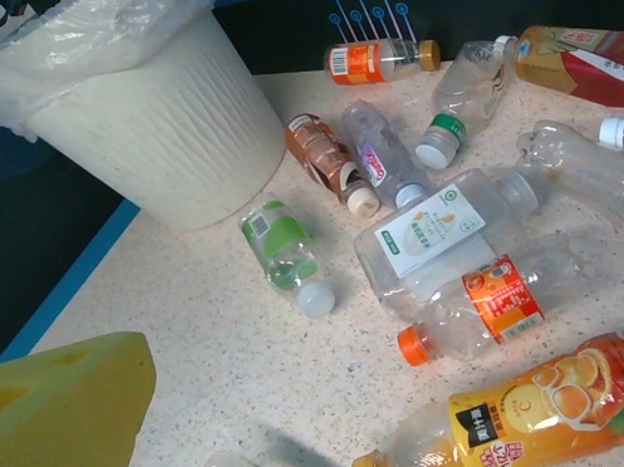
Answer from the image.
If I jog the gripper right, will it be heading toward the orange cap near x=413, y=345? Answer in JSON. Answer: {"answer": true}
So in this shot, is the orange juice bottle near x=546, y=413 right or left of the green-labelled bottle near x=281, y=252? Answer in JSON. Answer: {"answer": "right"}
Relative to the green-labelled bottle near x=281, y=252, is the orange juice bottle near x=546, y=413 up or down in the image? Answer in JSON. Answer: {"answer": "down"}
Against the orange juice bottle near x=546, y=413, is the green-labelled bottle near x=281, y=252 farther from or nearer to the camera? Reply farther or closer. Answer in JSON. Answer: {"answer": "farther"}
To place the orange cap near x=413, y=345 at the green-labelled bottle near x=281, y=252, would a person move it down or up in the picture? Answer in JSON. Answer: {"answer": "up"}
